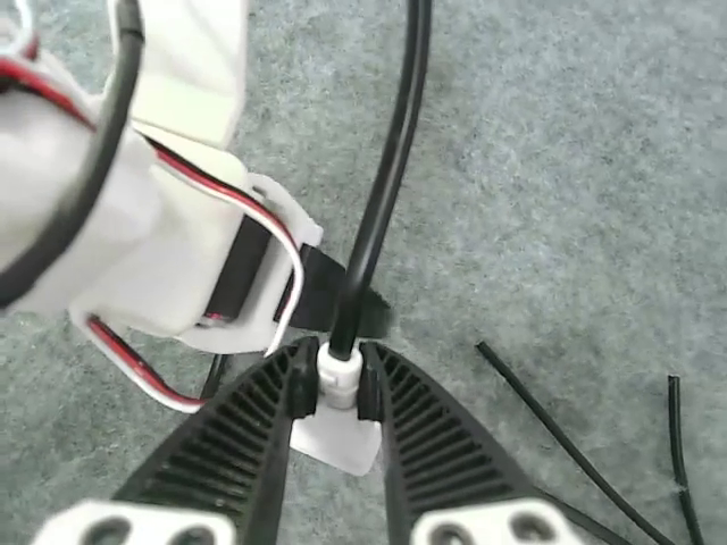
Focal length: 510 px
(1) which one is more distant the point at (181,105) or the point at (26,334)
Solution: point at (26,334)
(2) Say the depth of the point at (669,167). (Unit: centimeters) Number only.
Solution: 24.9
(3) Length of the straight line joining the point at (412,325) and the point at (444,215)? (Unit: centimeters) Number only.
Solution: 5.4
